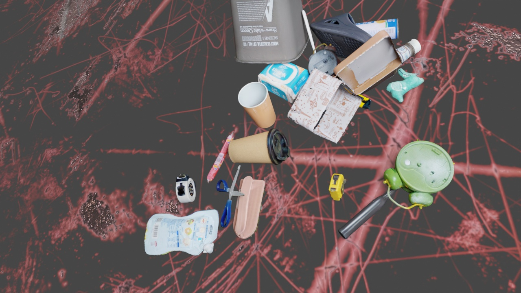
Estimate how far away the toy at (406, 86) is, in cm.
94.2
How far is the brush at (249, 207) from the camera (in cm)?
89.2
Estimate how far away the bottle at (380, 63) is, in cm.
97.0
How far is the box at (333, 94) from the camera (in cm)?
86.2
